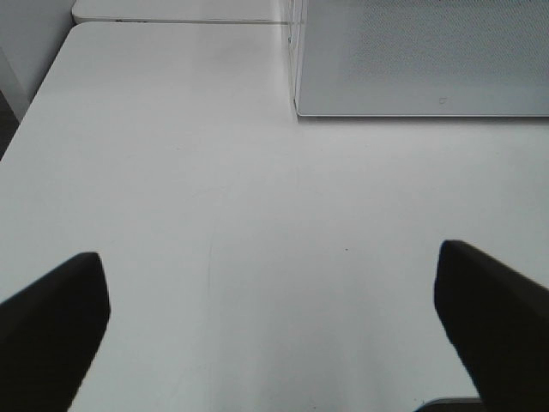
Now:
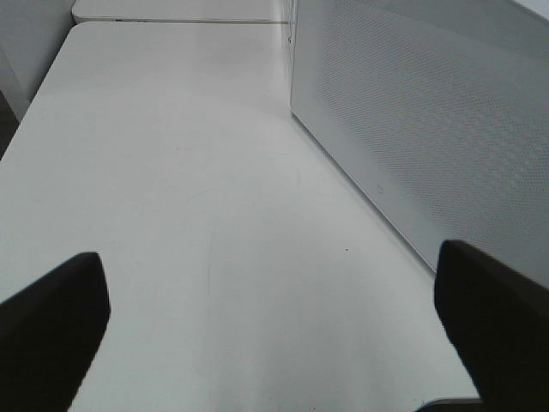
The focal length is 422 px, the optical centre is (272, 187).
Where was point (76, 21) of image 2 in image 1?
[76, 22]
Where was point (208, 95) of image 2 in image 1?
[208, 95]
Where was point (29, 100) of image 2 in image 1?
[29, 101]
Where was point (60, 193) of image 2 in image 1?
[60, 193]
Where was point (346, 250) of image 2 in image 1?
[347, 250]
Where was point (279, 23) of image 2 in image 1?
[279, 23]
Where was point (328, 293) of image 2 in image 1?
[328, 293]
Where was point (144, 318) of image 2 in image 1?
[144, 318]
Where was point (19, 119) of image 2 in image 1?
[19, 119]
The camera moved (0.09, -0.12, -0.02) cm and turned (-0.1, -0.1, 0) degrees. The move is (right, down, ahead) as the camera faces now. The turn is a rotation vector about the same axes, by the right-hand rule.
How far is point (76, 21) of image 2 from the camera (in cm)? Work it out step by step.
Match in image 1: (76, 22)
Lens distortion: small
With the camera's turn undone = (76, 22) rotated by (0.1, 0.1, 0) degrees = (77, 21)
Shift in x = 77 - 76 = 1 px, too small to triangulate
Estimated depth: about 70.9 cm
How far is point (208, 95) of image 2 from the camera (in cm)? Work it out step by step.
Match in image 1: (208, 95)
Lens distortion: small
With the camera's turn undone = (208, 95) rotated by (0.1, 0.1, 0) degrees = (209, 94)
Shift in x = 209 - 208 = 1 px, too small to triangulate
Estimated depth: about 58.1 cm
